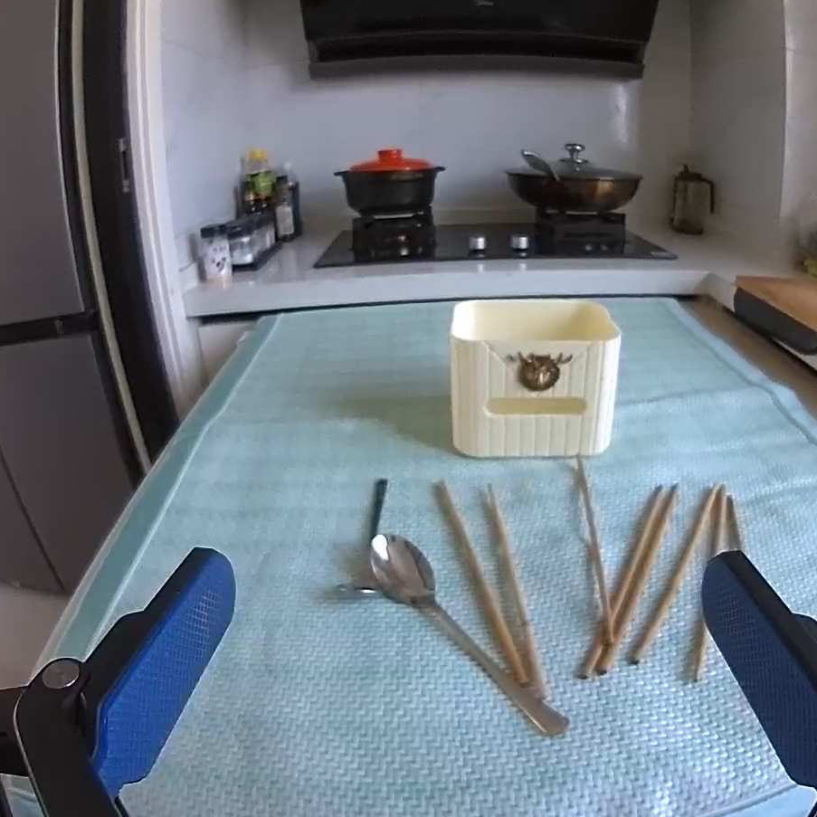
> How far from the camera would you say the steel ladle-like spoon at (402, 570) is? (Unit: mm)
392 millimetres
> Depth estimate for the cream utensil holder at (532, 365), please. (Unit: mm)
510 millimetres
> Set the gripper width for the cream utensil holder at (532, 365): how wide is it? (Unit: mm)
157 millimetres
